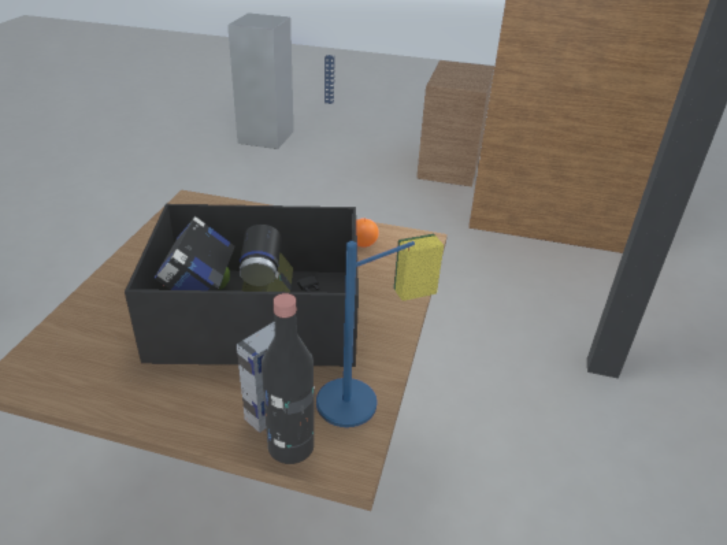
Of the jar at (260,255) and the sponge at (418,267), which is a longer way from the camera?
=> For the jar at (260,255) versus the sponge at (418,267), the deeper object is the jar.
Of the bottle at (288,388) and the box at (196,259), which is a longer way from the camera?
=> For the bottle at (288,388) versus the box at (196,259), the deeper object is the box.
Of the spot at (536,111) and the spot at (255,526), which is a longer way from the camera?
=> For the spot at (536,111) versus the spot at (255,526), the deeper object is the spot at (536,111).
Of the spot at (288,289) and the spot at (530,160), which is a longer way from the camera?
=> For the spot at (288,289) versus the spot at (530,160), the deeper object is the spot at (530,160).
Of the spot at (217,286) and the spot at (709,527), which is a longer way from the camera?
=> For the spot at (217,286) versus the spot at (709,527), the deeper object is the spot at (709,527).
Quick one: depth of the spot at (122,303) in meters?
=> In this image, the depth of the spot at (122,303) is roughly 1.28 m.
